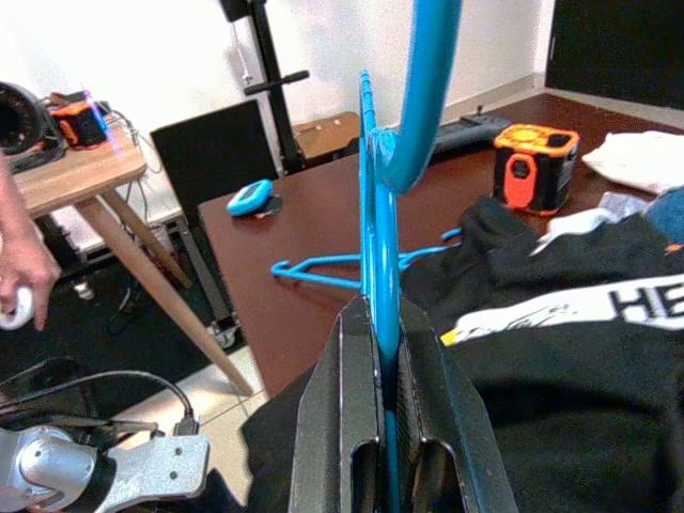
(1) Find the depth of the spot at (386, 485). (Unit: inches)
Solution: 2.8 inches
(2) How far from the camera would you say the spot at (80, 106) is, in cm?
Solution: 100.6 centimetres
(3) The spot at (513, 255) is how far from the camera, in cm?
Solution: 29.1 centimetres
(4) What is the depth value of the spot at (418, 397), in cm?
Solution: 7.2 centimetres
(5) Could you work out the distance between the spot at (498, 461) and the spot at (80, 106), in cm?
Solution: 119.4 centimetres
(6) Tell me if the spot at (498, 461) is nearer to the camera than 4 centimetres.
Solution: No
